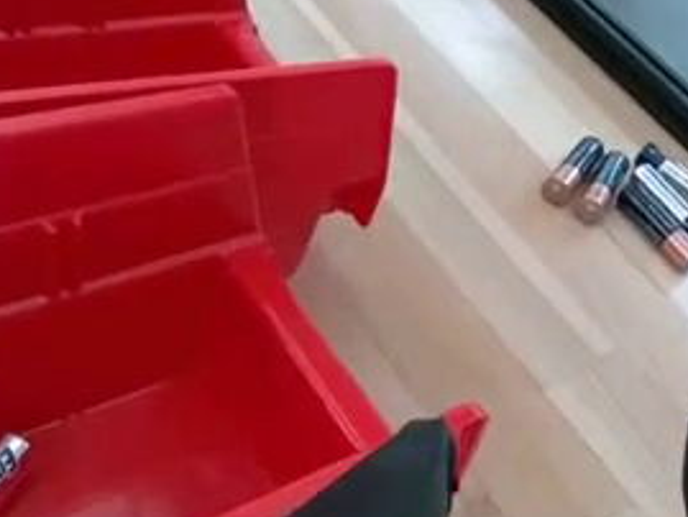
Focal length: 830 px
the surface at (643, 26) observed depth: 250.7 cm
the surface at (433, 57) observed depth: 43.7 cm
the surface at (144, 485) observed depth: 24.4 cm
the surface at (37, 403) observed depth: 24.0 cm
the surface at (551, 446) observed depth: 28.4 cm
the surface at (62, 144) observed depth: 19.1 cm
